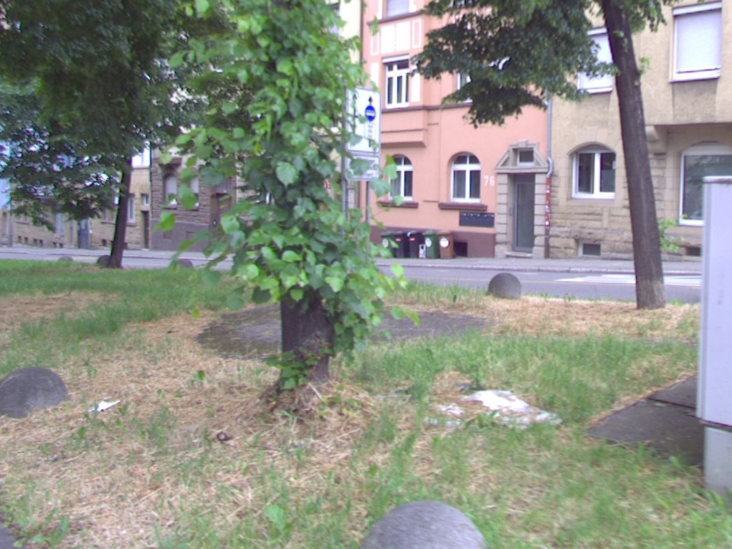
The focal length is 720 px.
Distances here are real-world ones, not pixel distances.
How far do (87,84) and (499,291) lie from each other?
22.8 feet

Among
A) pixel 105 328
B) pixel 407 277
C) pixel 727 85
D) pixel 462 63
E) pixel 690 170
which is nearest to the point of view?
pixel 407 277

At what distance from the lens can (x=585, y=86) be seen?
715 cm

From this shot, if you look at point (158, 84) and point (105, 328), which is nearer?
point (105, 328)

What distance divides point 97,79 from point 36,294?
13.0ft

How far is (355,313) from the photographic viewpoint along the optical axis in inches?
357

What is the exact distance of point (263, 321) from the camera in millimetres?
8623

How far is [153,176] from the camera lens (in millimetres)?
40814

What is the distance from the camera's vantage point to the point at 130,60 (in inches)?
444

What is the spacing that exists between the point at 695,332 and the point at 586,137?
13916 mm

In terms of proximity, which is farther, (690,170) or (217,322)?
(690,170)

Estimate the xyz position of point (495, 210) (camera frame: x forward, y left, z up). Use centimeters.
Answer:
(2221, -411, 197)

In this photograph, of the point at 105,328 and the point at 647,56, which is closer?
the point at 647,56

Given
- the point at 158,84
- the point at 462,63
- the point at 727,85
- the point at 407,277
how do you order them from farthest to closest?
the point at 727,85, the point at 158,84, the point at 462,63, the point at 407,277

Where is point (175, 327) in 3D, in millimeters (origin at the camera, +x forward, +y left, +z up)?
(8372, 2060, -553)

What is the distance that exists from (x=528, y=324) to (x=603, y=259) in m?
12.3

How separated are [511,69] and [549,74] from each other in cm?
39

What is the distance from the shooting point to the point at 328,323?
331 inches

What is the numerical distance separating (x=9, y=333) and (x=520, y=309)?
579cm

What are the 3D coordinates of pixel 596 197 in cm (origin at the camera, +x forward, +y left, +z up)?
(1968, -658, 211)

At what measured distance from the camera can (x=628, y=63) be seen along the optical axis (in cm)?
747

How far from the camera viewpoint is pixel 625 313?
301 inches

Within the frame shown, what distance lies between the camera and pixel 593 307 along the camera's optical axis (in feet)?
27.3
